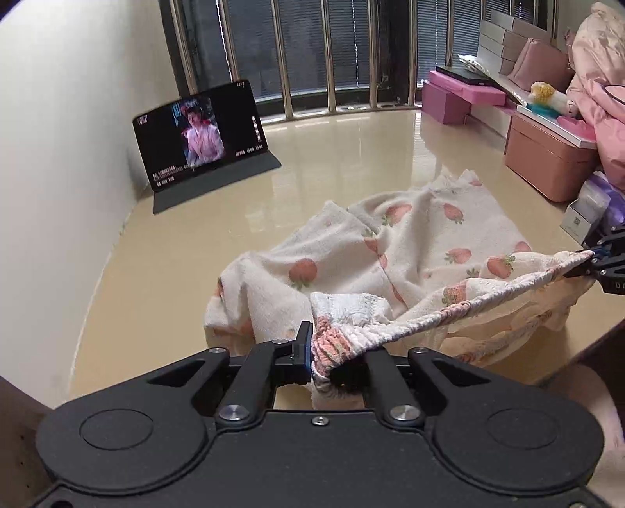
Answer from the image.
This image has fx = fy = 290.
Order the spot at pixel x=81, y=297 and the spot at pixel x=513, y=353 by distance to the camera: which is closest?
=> The spot at pixel x=513, y=353
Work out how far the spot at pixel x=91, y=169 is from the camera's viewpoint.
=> 395 mm
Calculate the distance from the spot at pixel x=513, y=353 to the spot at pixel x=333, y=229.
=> 265 mm
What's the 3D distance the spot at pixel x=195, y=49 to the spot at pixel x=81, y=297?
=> 723 mm
